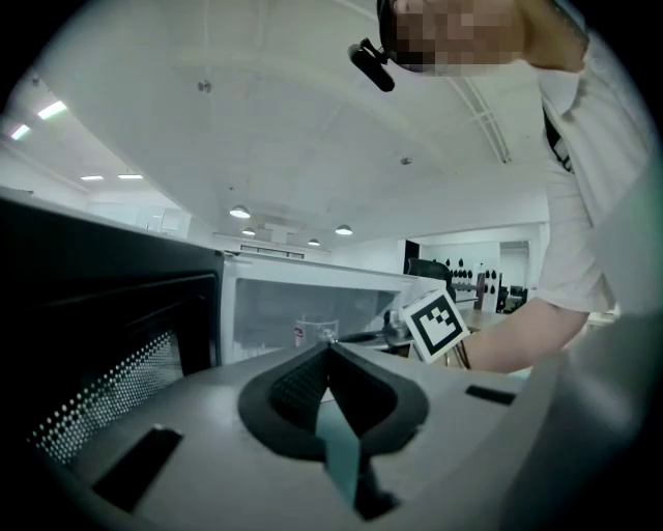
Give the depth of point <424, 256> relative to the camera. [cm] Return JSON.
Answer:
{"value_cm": 538.1}
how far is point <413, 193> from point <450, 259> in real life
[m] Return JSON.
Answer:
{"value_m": 2.611}
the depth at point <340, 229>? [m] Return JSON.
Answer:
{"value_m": 4.825}
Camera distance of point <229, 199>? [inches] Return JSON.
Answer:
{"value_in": 187.4}
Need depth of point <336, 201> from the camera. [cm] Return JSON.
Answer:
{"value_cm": 509.2}
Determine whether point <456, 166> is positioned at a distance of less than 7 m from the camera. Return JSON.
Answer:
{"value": true}
